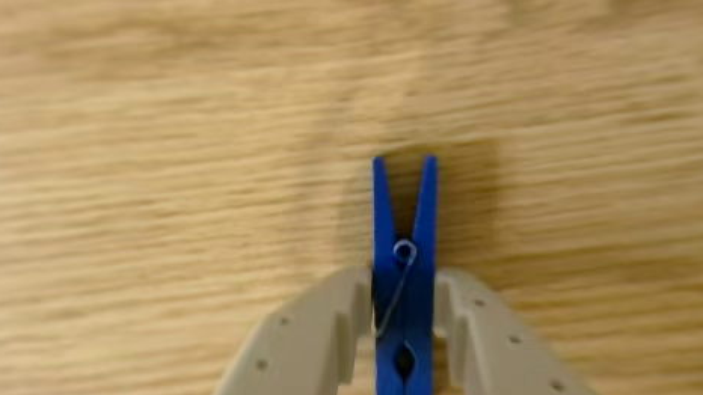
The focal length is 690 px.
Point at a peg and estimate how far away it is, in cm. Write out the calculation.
Pixel: (403, 288)
Endpoints: (373, 293), (433, 294)
Span in the image = sqrt((433 - 373)^2 + (294 - 293)^2) = 60 px
Actual span ≈ 1.1 cm
Depth = focal length * actual span / span in the image = 690 * 1.1 / 60 = 12.7 cm
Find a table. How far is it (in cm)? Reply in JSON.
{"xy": [74, 109], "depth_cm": 13.0}
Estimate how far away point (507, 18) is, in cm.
12.2
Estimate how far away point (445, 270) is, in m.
0.125
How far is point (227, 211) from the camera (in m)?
0.133
